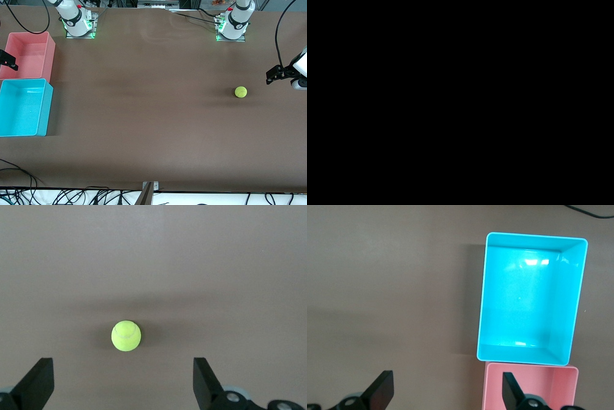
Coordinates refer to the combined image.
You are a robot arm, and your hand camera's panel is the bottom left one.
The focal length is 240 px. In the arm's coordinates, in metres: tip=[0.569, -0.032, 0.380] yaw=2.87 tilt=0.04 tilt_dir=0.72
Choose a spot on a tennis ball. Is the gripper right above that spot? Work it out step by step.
Tennis ball: pixel (125, 335)
Going straight down, the gripper lands at: (138, 279)
Error right in the picture: about -0.026 m
Error up in the picture: about -0.107 m
Picture right, in the arm's axes = (cos(yaw), sin(yaw)) = (cos(2.87), sin(2.87)) = (-0.963, 0.268)
Picture up, in the arm's axes = (-sin(yaw), cos(yaw)) = (-0.268, -0.963)
Move = error right * picture right + error up * picture up = -0.026 * (-0.963, 0.268) + (-0.107) * (-0.268, -0.963) = (0.054, 0.096) m
New position = tip + move = (0.569, -0.032) + (0.054, 0.096) = (0.623, 0.064) m
Length of the move = sqrt(0.054^2 + 0.096^2) = 0.110 m
Lined up (within 0.02 m)? 0.110 >= 0.02, so no
